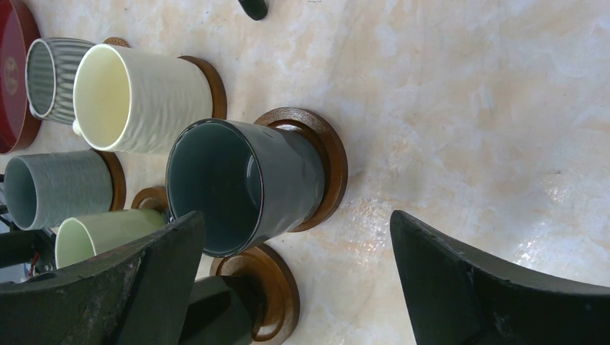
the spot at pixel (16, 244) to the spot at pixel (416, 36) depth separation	33.3 centimetres
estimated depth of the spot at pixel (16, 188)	38.3 centimetres
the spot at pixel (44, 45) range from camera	33.8 centimetres
